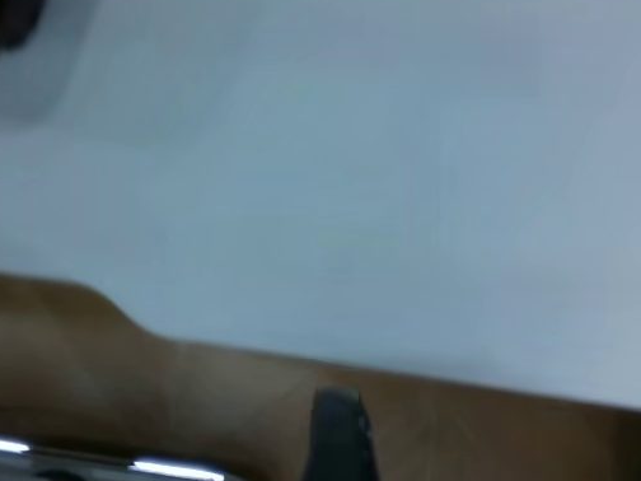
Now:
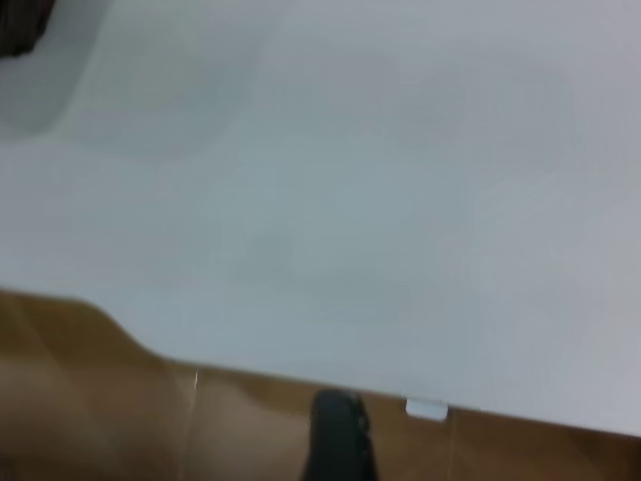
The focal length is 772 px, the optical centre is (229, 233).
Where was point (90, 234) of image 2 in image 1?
[88, 224]
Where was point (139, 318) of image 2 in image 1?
[136, 303]
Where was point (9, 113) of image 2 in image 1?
[5, 107]
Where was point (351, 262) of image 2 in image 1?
[336, 248]
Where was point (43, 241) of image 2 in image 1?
[43, 230]
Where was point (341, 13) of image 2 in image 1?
[326, 6]
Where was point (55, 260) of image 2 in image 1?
[55, 248]
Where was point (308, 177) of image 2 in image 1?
[295, 167]
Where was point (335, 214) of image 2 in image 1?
[320, 203]
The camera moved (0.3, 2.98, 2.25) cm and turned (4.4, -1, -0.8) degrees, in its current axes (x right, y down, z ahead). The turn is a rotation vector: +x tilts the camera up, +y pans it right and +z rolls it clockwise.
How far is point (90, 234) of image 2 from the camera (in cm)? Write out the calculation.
Same point in image 1: (88, 224)
Lens distortion: small
Without the rotation = (88, 224) rotated by (-4.4, 1, 0.8) degrees = (101, 281)
Parallax in y = 281 − 234 = 47 px
Pixels from centre = 281 − 233 = 48 px
Depth = (focal length × move down − pixels from centre × move ahead) / parallax = (772 × 2.98 − 48 × 2.25) / 47 = (2300.56 − 108) / 47 = 2192.56 / 47 = 46.7 cm
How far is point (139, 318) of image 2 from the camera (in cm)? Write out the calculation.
Same point in image 1: (136, 303)
Lens distortion: small
Without the rotation = (136, 303) rotated by (-4.4, 1, 0.8) degrees = (147, 362)
Parallax in y = 362 − 318 = 44 px
Pixels from centre = 362 − 233 = 129 px
Depth = (focal length × move down − pixels from centre × move ahead) / parallax = (772 × 2.98 − 129 × 2.25) / 44 = (2300.56 − 290.25) / 44 = 2010.31 / 44 = 45.7 cm
